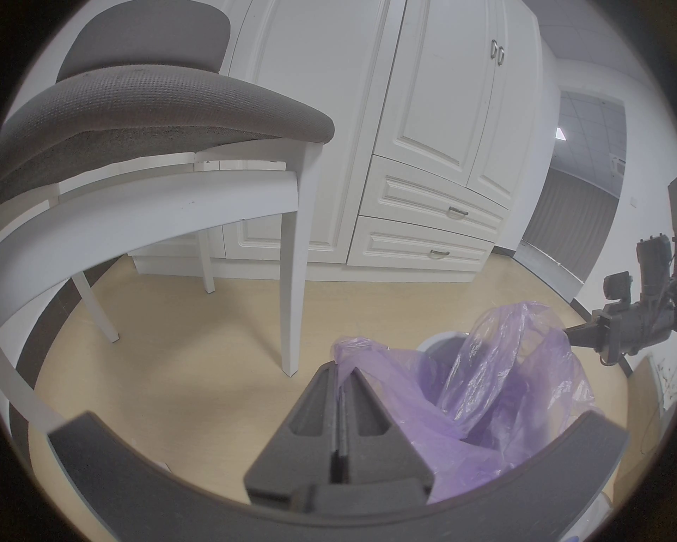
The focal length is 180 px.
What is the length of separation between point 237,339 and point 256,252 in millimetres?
269

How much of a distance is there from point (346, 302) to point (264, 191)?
1.649ft

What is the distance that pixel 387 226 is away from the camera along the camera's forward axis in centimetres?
59.0

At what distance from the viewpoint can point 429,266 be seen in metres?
0.743

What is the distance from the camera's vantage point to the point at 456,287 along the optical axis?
0.831 metres

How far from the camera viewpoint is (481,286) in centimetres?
90.7

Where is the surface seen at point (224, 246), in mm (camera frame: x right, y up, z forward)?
(-350, 79, 506)

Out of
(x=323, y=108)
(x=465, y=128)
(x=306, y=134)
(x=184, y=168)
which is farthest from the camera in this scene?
(x=465, y=128)

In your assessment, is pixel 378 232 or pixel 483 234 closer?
pixel 378 232

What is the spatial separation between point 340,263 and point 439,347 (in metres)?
0.459

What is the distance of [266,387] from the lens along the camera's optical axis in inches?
12.68

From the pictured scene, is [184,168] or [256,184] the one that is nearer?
[256,184]

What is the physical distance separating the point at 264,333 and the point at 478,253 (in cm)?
98.8

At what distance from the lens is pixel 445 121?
41.5 centimetres

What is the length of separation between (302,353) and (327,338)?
0.261 feet

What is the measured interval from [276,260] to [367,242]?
0.308 meters

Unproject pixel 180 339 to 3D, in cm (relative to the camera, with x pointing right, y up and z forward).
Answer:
(-39.2, -16.6, 34.9)

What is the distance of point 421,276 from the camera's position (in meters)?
0.779

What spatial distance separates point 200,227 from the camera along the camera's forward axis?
0.103m

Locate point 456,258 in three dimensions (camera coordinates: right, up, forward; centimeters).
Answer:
(54.9, 6.6, 75.7)

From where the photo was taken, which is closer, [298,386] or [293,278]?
[293,278]

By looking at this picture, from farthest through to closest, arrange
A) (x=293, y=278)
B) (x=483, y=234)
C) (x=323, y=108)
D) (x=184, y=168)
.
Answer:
(x=483, y=234) → (x=323, y=108) → (x=184, y=168) → (x=293, y=278)

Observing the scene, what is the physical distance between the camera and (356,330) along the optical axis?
0.509 metres
